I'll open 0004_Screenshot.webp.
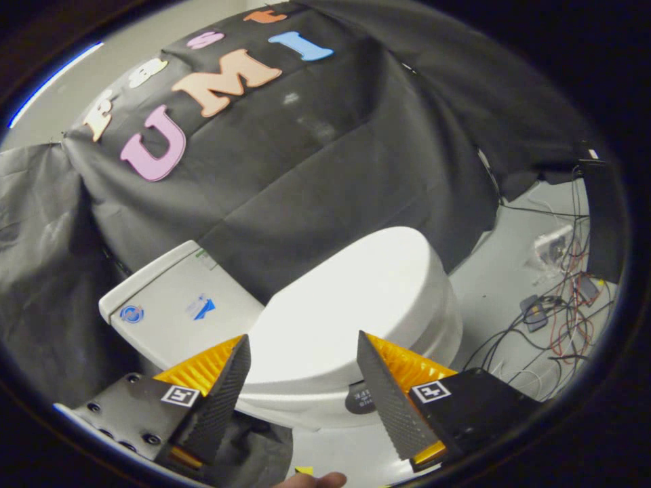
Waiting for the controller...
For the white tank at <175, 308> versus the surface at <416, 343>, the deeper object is the white tank at <175, 308>.
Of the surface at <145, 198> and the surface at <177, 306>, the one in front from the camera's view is the surface at <177, 306>.
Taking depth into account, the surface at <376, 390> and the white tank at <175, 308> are 45.5 cm apart.
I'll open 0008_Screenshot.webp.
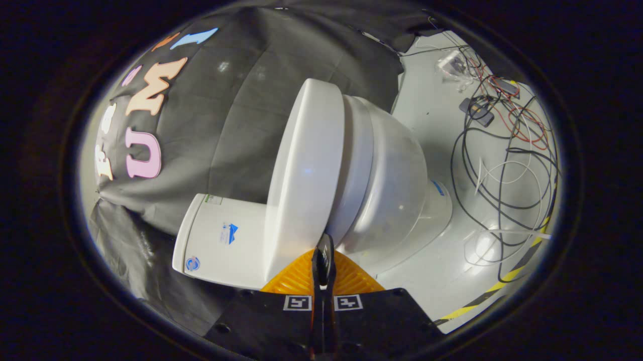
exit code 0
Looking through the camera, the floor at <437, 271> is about 30.3 cm away.
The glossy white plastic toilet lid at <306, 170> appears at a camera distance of 11.3 cm.
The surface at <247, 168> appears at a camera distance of 63.3 cm.
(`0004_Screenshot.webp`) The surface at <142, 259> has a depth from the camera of 64.0 cm.
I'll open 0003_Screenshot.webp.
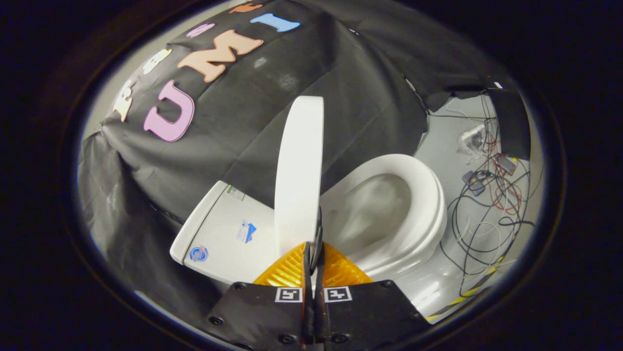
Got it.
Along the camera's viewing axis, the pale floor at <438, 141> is 65.2 cm out.
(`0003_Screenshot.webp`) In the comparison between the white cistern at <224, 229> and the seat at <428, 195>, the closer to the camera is the seat.
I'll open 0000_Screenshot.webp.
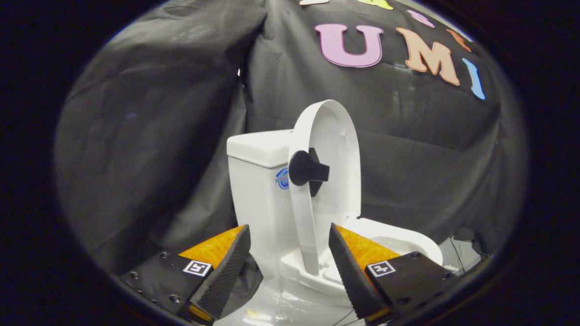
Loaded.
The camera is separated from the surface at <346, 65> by 53.2 cm.
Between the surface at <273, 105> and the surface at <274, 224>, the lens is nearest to the surface at <274, 224>.
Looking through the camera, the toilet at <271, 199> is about 27.4 cm away.
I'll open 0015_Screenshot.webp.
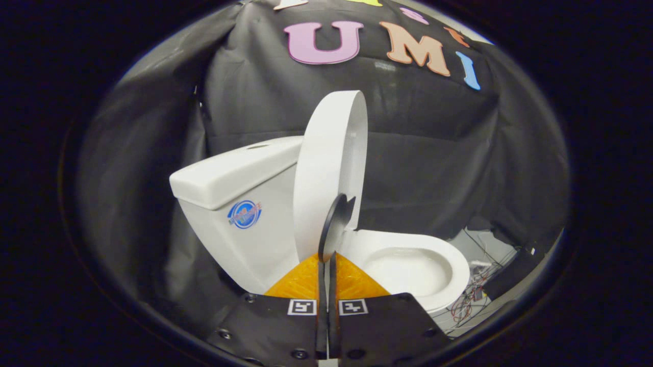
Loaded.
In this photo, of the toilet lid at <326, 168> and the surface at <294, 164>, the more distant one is the surface at <294, 164>.
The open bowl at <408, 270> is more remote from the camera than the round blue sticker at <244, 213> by 21.4 cm.
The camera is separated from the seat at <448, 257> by 35.5 cm.
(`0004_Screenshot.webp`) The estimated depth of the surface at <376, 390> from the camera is 9.1 cm.
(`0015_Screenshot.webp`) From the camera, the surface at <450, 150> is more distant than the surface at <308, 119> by 9.7 cm.
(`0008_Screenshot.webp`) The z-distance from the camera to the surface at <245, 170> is 63.2 cm.
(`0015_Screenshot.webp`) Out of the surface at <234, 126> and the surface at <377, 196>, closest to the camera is the surface at <234, 126>.
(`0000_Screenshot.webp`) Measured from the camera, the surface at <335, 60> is 53.3 cm away.
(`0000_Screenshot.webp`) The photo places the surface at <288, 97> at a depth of 63.7 cm.
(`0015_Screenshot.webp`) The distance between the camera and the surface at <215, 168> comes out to 17.7 cm.
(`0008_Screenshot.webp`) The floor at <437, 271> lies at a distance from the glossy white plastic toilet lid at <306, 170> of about 44.9 cm.
